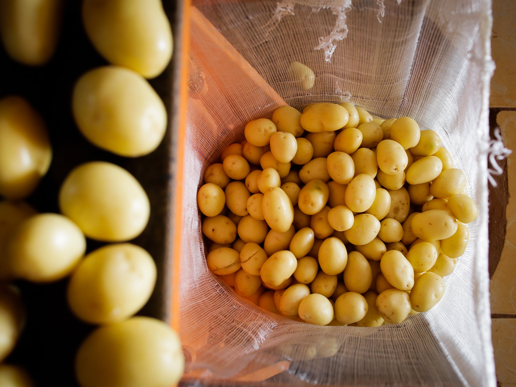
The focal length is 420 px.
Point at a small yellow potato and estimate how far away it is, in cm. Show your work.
Position in the image: (13, 147)
Edge pixels: (9, 97), (17, 198)
Size in pixels = √((17 - 9)² + (198 - 97)²) = 101 px
True size ≈ 7.6 cm
Distance = focal length × true size / size in pixels = 420 × 7.6 / 101 = 31.6 cm
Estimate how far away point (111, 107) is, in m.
0.32
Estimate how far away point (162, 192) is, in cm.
35.7
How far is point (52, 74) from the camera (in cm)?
34.4
